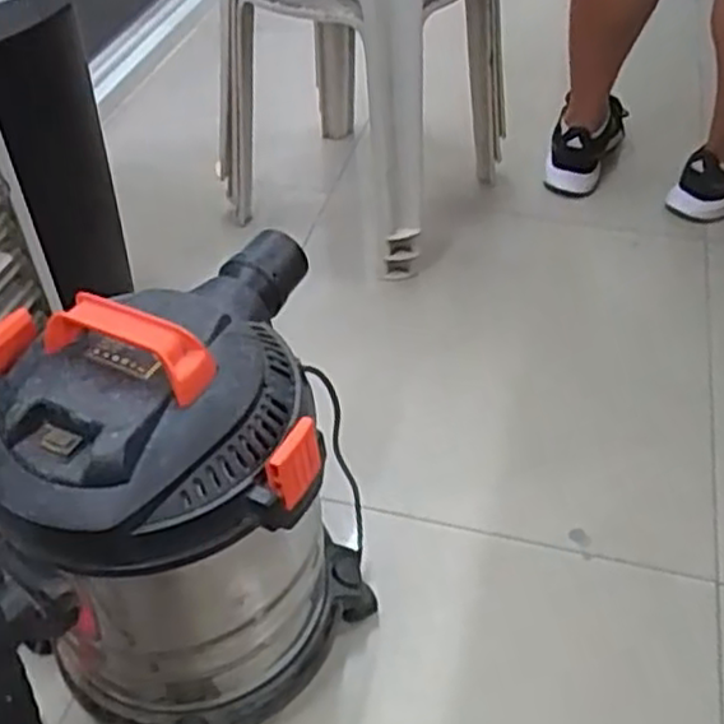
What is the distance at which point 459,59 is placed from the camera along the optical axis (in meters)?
1.170

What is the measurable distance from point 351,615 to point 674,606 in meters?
0.337

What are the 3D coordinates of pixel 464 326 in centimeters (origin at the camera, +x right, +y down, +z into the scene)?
(13.9, -4.8, 116.8)

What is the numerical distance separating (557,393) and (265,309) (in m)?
0.461

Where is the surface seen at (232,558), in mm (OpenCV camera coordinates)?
(-101, 153, 676)

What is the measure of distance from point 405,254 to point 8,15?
61.6 centimetres

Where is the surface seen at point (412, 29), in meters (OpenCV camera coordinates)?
(0.060, -0.395, 1.009)

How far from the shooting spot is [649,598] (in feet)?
3.004

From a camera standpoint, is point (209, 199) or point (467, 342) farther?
point (209, 199)

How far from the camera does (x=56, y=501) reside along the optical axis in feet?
1.901

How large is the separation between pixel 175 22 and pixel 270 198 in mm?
650

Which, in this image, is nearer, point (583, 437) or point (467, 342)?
point (583, 437)

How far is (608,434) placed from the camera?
1.042m

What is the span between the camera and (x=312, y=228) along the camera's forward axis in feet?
4.593

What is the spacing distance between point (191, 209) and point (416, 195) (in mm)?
382

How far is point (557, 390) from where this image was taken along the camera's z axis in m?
1.077

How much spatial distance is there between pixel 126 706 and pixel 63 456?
0.958 ft

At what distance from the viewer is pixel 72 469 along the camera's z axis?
0.585 m

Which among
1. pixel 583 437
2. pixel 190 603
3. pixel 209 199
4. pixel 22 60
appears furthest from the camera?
pixel 209 199

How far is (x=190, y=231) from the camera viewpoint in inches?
53.21

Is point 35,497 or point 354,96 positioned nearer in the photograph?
point 35,497

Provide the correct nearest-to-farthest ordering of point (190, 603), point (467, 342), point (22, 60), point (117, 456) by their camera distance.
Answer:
point (117, 456) → point (190, 603) → point (22, 60) → point (467, 342)

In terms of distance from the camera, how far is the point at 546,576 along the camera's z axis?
0.940m
